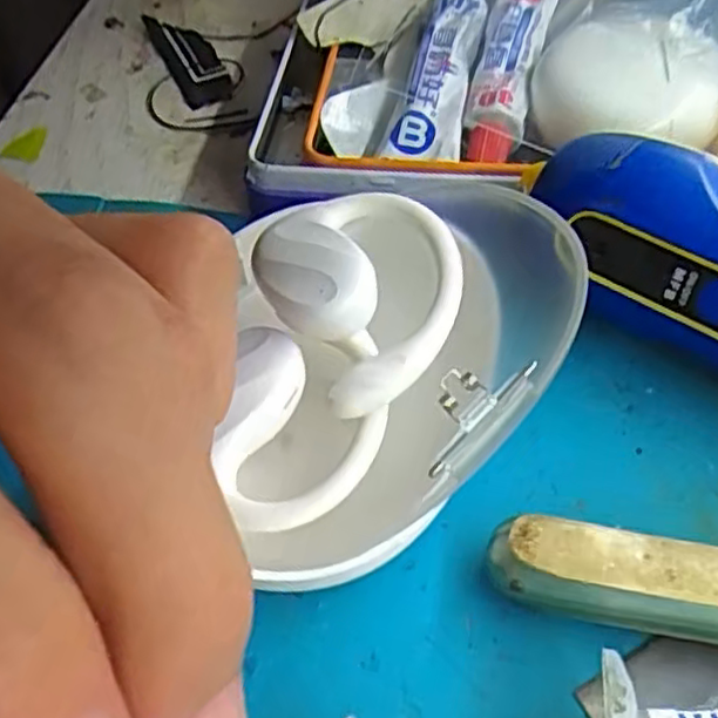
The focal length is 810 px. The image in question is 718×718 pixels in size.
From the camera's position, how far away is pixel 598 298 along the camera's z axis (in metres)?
0.152

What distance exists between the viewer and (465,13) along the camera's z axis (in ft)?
0.706

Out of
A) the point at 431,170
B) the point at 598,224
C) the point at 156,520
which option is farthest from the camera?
the point at 431,170

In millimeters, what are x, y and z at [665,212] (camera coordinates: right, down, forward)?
(54, -26, 140)

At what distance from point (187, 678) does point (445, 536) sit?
68mm

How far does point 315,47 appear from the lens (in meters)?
0.224

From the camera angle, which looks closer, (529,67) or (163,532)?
(163,532)

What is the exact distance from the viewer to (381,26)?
0.727ft

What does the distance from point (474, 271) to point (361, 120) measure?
2.74 inches

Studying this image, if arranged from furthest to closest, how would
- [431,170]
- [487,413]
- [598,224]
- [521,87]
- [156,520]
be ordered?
[521,87]
[431,170]
[598,224]
[487,413]
[156,520]

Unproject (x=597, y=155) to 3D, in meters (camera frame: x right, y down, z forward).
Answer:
(0.047, -0.040, 0.156)

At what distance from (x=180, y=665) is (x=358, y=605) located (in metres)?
0.056

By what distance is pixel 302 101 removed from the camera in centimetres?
22.3

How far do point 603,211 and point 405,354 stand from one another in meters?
0.046

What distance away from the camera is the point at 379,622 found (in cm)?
13.3

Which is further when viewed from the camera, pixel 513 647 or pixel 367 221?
pixel 367 221

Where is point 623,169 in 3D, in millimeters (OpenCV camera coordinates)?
(50, -36, 150)

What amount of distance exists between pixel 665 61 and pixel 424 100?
6.0cm

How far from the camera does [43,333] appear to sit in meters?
0.075

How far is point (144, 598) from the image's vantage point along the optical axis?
8.0cm

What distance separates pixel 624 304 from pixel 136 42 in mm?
187

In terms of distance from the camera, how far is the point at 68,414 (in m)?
0.076

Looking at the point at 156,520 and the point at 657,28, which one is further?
the point at 657,28
